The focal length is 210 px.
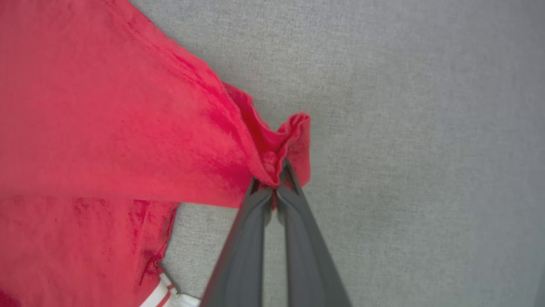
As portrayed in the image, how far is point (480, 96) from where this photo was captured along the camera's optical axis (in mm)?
186

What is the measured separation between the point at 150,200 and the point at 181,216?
27 millimetres

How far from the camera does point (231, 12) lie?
172mm

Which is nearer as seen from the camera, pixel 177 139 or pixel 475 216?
pixel 177 139

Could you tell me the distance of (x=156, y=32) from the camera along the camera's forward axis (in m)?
0.162

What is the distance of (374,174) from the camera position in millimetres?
173

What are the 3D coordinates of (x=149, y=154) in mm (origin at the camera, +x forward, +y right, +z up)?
(159, -94, -3)

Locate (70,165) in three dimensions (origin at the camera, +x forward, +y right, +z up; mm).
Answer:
(155, -155, -11)

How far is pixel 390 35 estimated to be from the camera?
18.0cm

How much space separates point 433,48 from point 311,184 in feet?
0.548

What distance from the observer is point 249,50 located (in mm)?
170

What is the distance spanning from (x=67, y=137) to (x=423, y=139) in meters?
0.291

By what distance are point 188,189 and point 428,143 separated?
206 millimetres

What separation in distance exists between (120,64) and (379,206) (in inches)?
9.43

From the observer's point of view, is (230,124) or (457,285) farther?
(457,285)

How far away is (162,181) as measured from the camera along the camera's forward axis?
0.159 metres

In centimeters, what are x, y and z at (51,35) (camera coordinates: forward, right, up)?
(15.8, -17.9, 9.4)

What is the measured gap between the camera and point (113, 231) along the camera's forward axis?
16.0 cm

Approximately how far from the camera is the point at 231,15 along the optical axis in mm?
171

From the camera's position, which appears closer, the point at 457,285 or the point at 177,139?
the point at 177,139

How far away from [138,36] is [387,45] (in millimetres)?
209
